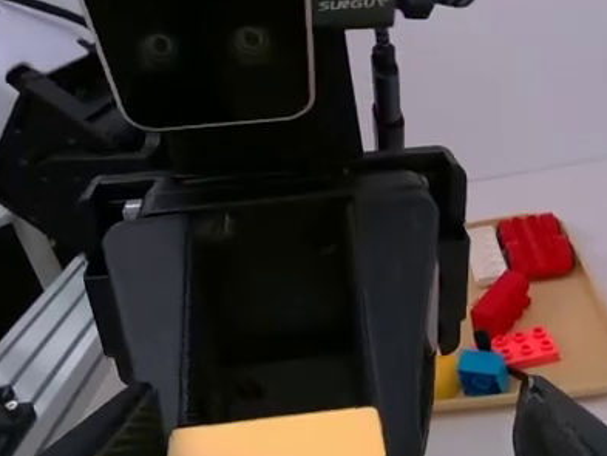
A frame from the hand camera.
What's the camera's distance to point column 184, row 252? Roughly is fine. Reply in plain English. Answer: The picture puts point column 184, row 252 at a depth of 13 cm.
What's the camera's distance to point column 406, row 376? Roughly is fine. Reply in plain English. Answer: The picture puts point column 406, row 376 at a depth of 11 cm.
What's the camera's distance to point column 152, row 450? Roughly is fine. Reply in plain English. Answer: The picture puts point column 152, row 450 at a depth of 9 cm.
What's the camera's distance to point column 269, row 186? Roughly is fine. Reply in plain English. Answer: The picture puts point column 269, row 186 at a depth of 15 cm.
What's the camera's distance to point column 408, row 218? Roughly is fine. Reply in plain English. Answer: The picture puts point column 408, row 218 at a depth of 14 cm.
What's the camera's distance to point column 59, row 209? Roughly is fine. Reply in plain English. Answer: The picture puts point column 59, row 209 at a depth of 23 cm.
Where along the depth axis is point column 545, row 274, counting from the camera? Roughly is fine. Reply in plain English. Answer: The picture puts point column 545, row 274 at a depth of 55 cm.
